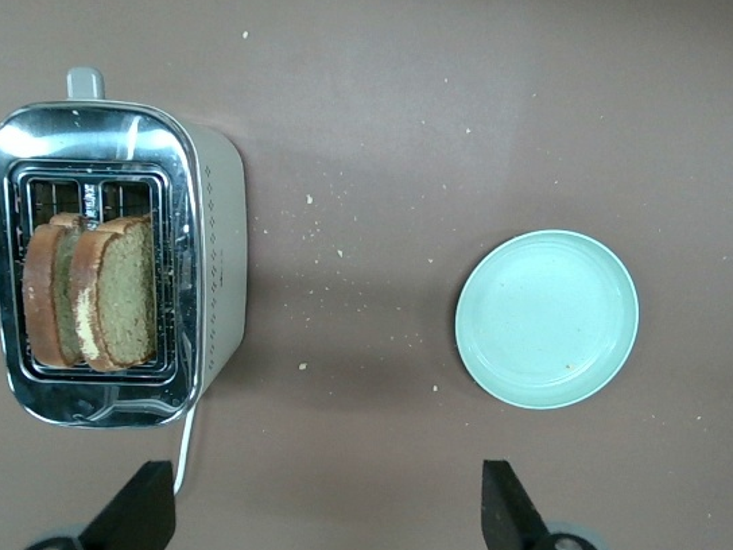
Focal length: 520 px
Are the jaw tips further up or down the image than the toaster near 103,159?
down
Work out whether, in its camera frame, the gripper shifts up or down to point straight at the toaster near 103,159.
up
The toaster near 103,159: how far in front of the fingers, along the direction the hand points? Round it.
22 centimeters
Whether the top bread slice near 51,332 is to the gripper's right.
no
